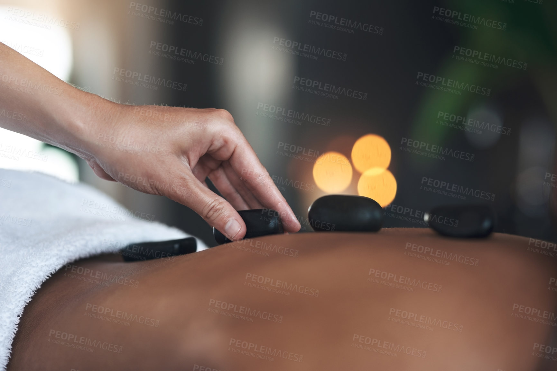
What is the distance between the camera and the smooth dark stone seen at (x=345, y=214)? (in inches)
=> 13 inches
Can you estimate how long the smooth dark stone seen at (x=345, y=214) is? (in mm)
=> 55 millimetres
